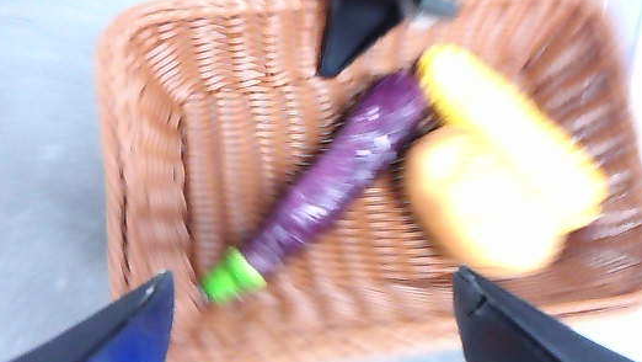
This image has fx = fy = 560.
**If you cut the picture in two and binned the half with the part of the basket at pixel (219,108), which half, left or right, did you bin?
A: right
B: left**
B

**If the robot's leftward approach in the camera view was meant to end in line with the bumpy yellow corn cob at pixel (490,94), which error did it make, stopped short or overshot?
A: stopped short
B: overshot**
B

